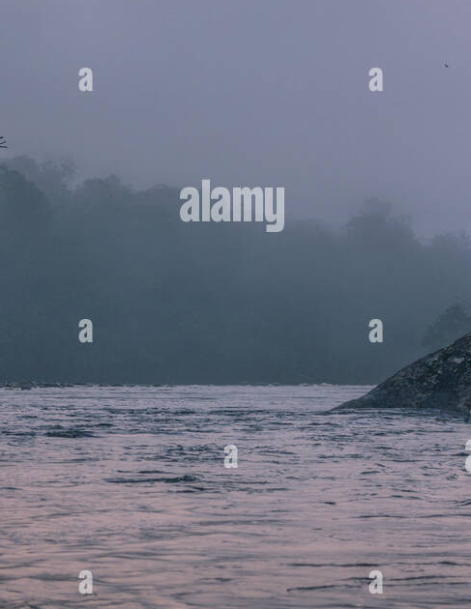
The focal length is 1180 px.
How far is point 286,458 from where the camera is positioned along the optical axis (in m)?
16.7

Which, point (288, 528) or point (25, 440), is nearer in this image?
point (288, 528)

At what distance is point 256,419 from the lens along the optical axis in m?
28.3

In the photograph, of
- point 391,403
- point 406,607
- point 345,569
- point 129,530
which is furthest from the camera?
point 391,403

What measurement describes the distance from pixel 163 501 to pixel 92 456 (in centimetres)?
545

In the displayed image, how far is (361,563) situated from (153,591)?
5.54ft

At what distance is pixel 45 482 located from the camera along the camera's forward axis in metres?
12.9

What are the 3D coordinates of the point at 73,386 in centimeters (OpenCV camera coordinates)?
(-928, 465, 6744)

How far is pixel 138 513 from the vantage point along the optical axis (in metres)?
10.4

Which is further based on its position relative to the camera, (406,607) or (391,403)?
(391,403)

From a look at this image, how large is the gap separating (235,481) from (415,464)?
3.31m

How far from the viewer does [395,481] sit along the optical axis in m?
13.4

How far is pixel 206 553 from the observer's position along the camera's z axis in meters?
8.27

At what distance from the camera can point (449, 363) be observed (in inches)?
1186

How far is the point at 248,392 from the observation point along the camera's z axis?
54.4 m

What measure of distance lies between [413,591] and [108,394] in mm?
42121

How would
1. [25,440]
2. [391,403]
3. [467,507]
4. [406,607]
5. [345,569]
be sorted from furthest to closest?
[391,403], [25,440], [467,507], [345,569], [406,607]

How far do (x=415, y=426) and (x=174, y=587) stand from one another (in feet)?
56.8

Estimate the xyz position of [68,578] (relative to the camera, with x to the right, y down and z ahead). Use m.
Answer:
(-1.01, 1.66, 7.21)

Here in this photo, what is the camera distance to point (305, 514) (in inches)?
414

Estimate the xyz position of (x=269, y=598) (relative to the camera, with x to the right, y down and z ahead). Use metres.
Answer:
(0.19, 1.65, 6.67)

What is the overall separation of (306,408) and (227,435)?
12.9m

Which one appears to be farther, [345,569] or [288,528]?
[288,528]
